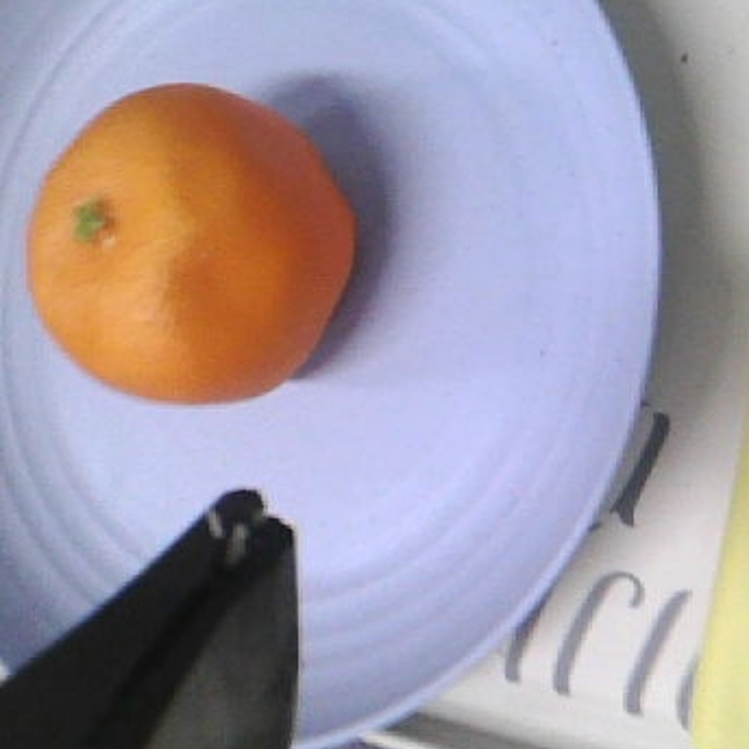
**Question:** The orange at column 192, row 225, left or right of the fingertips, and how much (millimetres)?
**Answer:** 65 millimetres left

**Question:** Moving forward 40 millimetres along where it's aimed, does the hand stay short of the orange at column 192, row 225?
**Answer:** yes

